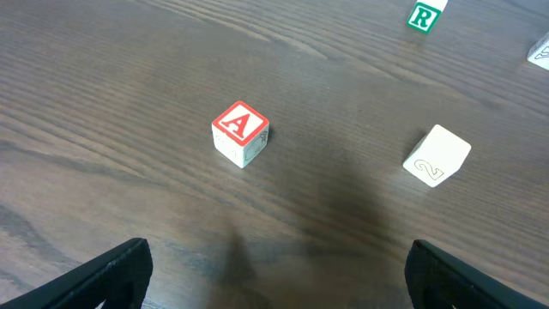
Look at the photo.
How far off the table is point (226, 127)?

3.0 centimetres

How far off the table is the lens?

18.9 centimetres

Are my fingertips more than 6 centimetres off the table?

Yes

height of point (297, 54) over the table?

0.0 centimetres

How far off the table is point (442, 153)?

3.0 centimetres

